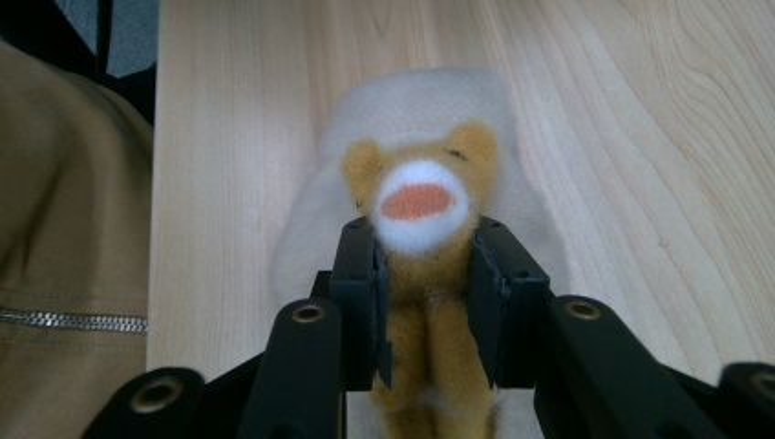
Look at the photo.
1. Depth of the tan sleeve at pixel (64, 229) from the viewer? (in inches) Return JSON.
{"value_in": 7.6}
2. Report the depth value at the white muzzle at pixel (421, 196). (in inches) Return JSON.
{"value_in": 3.1}
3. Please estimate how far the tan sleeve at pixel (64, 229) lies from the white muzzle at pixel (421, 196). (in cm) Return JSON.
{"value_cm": 20.1}
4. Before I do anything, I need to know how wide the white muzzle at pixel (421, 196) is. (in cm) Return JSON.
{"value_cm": 2.0}
